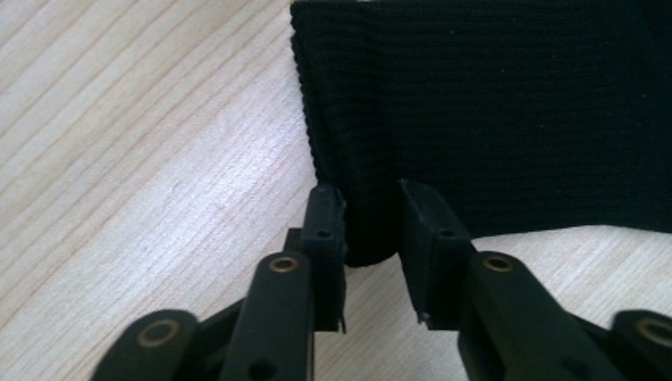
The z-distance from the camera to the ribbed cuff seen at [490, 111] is 9.7 cm.
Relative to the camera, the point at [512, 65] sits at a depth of 9.8 cm.
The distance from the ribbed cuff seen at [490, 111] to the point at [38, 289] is 15.3 cm.
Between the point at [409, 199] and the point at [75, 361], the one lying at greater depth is the point at [75, 361].
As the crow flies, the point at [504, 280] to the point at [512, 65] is 6.6 cm.
